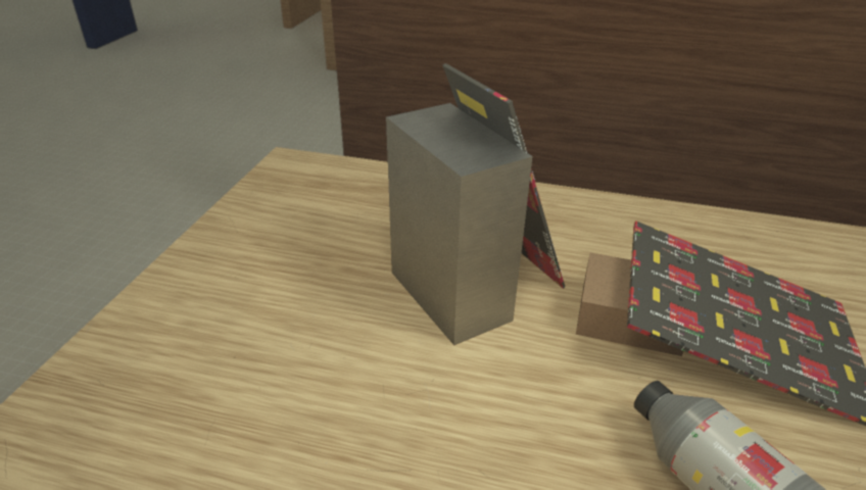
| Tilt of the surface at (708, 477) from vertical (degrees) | 21 |
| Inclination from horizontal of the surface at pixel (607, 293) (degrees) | 0 |
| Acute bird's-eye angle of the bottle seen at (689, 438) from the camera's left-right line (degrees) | 59 |
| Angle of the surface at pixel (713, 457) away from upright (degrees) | 45 |
